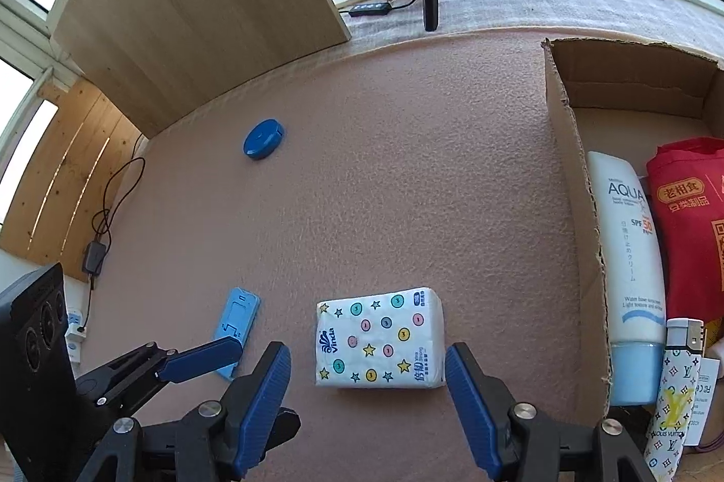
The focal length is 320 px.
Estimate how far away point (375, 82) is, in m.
0.28
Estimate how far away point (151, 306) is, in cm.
33.5
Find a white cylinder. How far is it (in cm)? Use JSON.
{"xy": [634, 282], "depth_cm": 10.8}
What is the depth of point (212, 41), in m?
0.34
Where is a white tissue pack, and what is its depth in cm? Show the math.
Pixel: (385, 339)
Edges: (379, 295), (379, 387)
Span in the image = 387 - 295 = 92 px
Actual span: about 5.1 cm
Distance from the camera = focal length * actual span / span in the image = 320 * 5.1 / 92 = 17.7 cm
